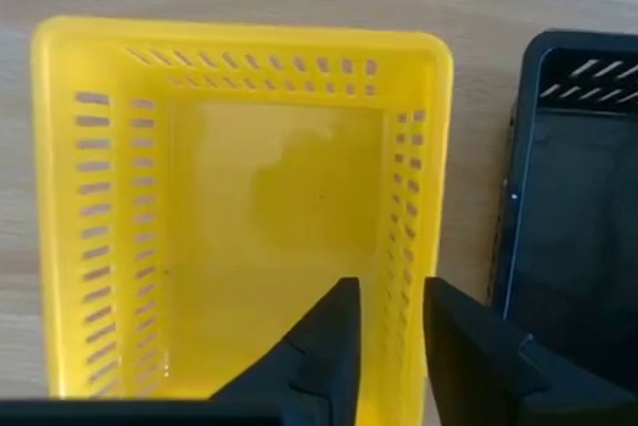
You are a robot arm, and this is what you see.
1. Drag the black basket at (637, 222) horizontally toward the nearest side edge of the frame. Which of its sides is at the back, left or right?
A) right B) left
B
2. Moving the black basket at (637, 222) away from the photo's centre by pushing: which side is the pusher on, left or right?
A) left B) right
A
